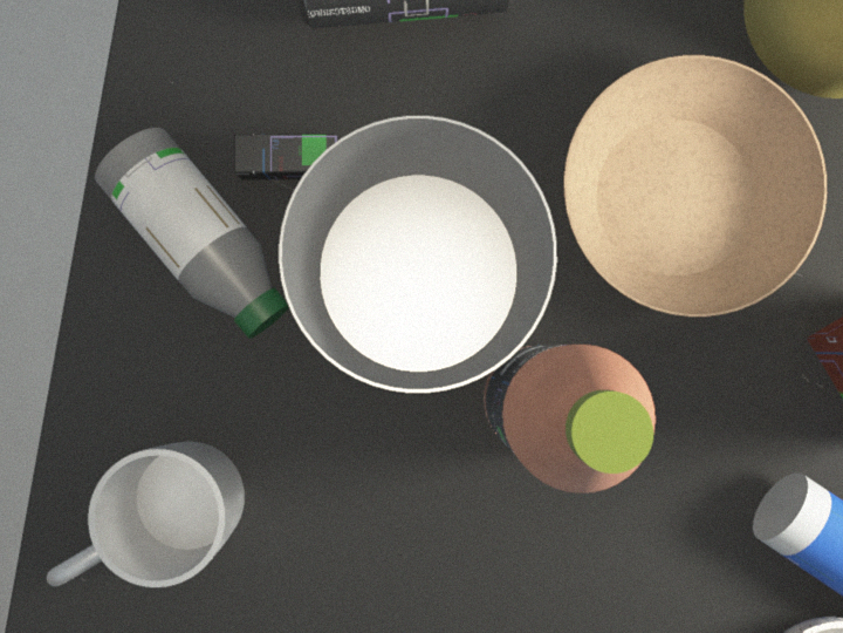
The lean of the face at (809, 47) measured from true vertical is 4 degrees.
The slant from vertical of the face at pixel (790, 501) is 0 degrees.
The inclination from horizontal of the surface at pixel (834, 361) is 90 degrees.
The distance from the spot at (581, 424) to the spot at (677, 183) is 24.1 cm.
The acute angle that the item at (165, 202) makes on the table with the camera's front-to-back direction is 42 degrees.
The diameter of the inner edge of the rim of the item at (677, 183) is 14.3 cm.
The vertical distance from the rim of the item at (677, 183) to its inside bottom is 3.6 cm.
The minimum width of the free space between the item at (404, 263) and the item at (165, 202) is 1.4 cm.
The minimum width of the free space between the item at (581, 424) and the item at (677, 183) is 4.1 cm.
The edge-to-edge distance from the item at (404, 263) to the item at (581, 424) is 0.6 cm.
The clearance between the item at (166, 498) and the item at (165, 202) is 6.8 cm.
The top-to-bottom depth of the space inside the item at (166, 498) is 5.5 cm.
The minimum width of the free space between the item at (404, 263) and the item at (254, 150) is 1.2 cm.
